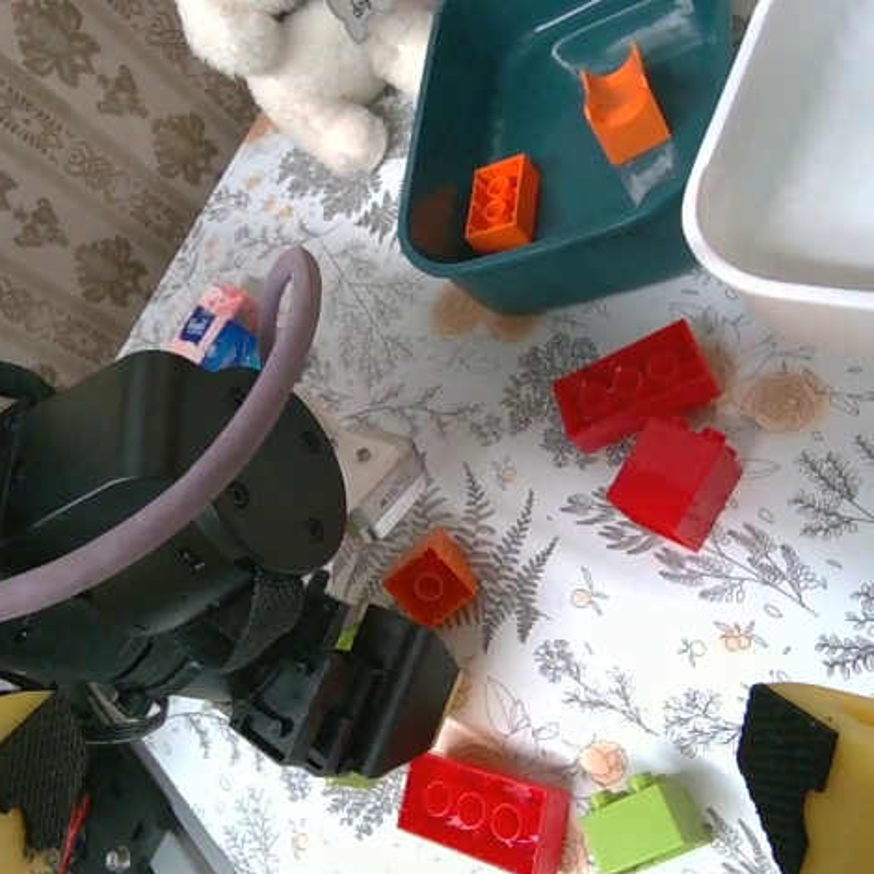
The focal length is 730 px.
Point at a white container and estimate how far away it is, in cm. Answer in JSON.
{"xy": [854, 240], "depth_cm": 29.4}
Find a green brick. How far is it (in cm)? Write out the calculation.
Pixel: (648, 826)
Endpoints: (588, 845), (690, 801)
Size in pixels = √((690 − 588)² + (845 − 801)²) = 111 px
Actual size ≈ 3.8 cm
Depth = focal length × actual size / size in pixels = 730 × 3.8 / 111 = 25.0 cm
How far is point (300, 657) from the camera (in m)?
0.26
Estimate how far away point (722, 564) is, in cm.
28.3
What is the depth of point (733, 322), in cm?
31.8
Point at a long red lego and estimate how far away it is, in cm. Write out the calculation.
Pixel: (482, 813)
Endpoints: (404, 794), (563, 839)
Size in pixels = √((563 − 404)² + (839 − 794)²) = 165 px
Actual size ≈ 6.6 cm
Depth = focal length × actual size / size in pixels = 730 × 6.6 / 165 = 29.2 cm
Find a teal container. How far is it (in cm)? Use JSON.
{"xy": [503, 92], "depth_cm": 46.2}
